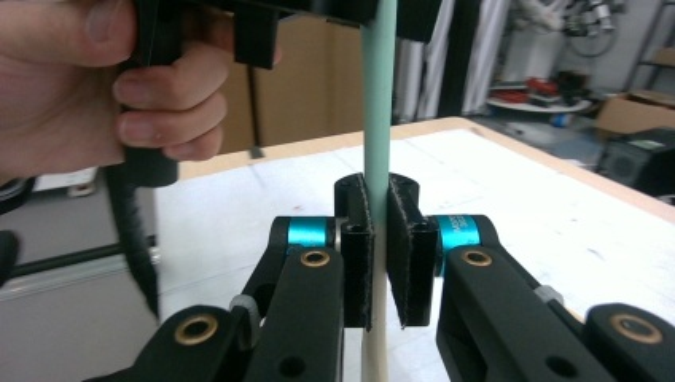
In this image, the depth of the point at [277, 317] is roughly 5 centimeters.
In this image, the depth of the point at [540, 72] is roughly 280 centimeters.
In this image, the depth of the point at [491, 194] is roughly 42 centimeters.
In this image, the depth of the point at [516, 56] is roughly 277 centimeters.
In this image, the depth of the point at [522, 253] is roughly 33 centimeters.
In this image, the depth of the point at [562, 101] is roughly 262 centimeters.
